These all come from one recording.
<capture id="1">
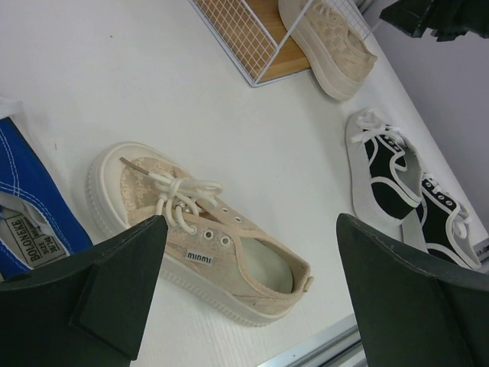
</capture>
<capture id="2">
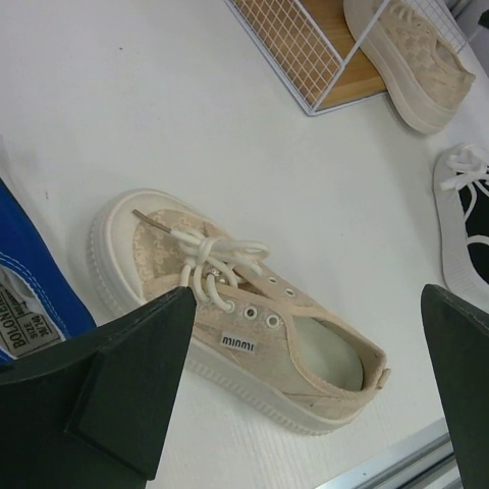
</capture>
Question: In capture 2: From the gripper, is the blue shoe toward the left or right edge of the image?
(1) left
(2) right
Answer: 1

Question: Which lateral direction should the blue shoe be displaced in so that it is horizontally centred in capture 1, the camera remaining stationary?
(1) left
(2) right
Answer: 2

